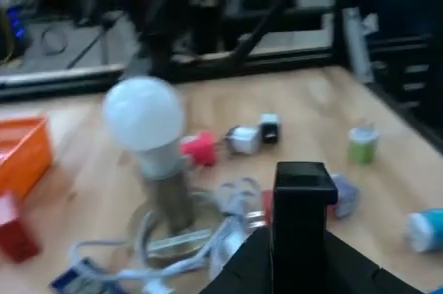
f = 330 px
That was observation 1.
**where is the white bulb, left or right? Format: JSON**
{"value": "left"}

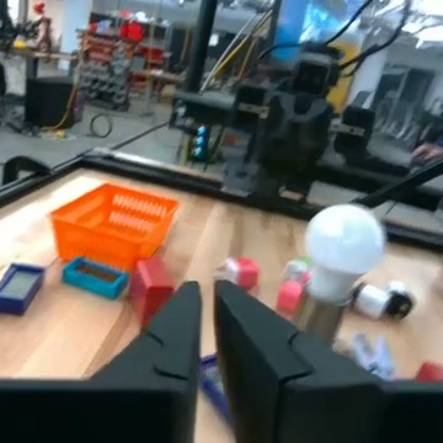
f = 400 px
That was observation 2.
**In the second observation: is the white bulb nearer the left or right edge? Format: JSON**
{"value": "right"}

